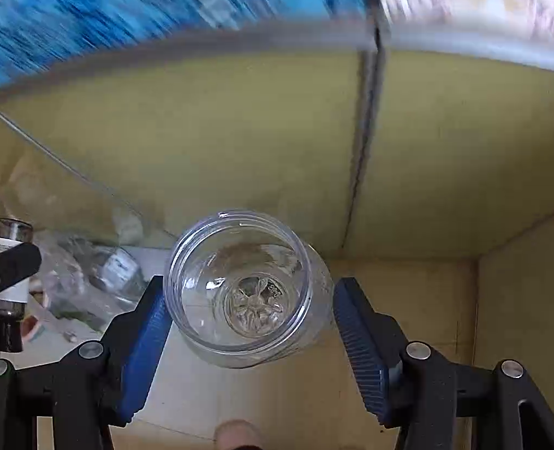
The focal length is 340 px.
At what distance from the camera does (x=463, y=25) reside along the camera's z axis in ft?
0.333

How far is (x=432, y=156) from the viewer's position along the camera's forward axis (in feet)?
0.811

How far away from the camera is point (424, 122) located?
0.660 ft

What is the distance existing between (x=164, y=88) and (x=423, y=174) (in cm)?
22.6

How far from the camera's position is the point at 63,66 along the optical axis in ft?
0.462

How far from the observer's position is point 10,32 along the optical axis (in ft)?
0.355

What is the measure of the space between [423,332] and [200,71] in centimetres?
67.9

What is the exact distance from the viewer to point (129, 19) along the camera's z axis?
11.4cm

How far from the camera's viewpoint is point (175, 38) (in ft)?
0.422

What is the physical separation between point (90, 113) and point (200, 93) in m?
0.090

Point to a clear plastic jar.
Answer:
[247, 283]

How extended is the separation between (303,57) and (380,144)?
0.110m

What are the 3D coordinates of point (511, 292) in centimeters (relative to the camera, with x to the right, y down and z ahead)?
(41.1, 12.4, 47.7)

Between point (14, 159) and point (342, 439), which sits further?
point (342, 439)

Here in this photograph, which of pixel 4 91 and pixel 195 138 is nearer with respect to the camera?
pixel 4 91

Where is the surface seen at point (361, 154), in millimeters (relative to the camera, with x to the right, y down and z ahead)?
(67, -55, 256)

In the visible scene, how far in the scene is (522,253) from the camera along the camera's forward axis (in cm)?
44.7

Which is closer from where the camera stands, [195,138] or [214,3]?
[214,3]
